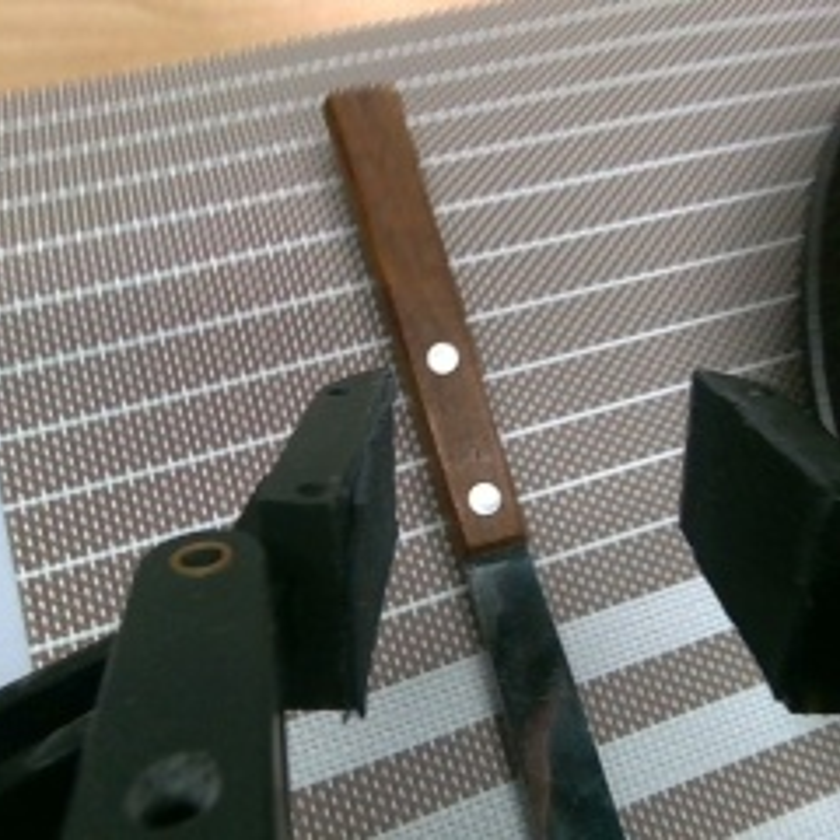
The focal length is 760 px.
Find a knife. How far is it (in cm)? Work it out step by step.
Location: (551, 743)
Edge pixels: (436, 476), (503, 456)
Size in the image = √((503 - 436)² + (476 - 456)²) = 70 px
Actual size ≈ 1.3 cm
Depth = focal length · actual size / size in the image = 760 · 1.3 / 70 = 14.1 cm
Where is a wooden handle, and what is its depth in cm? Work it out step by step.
Location: (369, 138)
Edge pixels: (357, 90), (497, 552)
Size in the image = √((497 - 357)² + (552 - 90)²) = 483 px
Actual size ≈ 9.8 cm
Depth = focal length · actual size / size in the image = 760 · 9.8 / 483 = 15.4 cm
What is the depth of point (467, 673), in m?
0.139
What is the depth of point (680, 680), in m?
0.144
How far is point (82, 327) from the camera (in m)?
0.147
